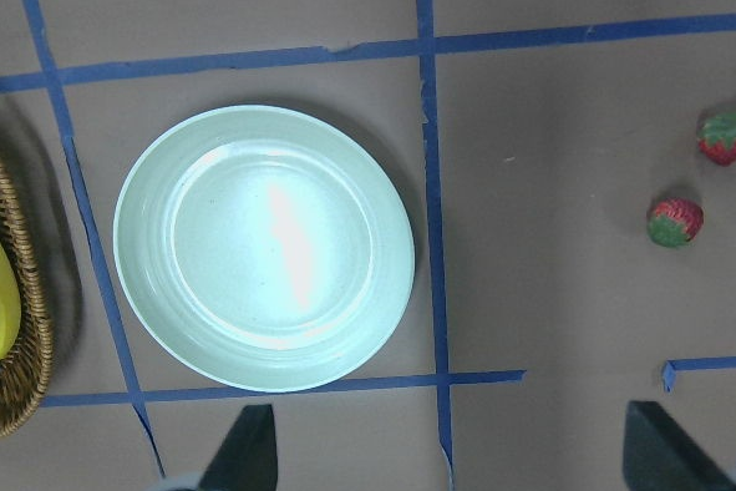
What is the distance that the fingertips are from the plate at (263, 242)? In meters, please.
0.269 m
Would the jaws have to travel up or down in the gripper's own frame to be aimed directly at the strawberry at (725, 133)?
Up
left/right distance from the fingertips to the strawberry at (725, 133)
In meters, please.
Right: 0.175 m
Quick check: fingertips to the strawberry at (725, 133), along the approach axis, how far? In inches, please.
8.5 in
